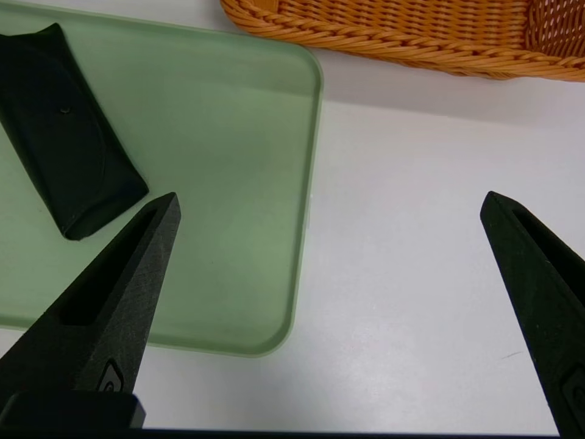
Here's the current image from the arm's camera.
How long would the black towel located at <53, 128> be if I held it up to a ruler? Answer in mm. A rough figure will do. Roughly 167 millimetres at its longest.
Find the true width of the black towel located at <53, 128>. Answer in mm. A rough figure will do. Around 72 millimetres, I'd say.
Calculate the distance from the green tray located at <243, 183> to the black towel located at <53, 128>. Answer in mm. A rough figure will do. Just about 153 millimetres.
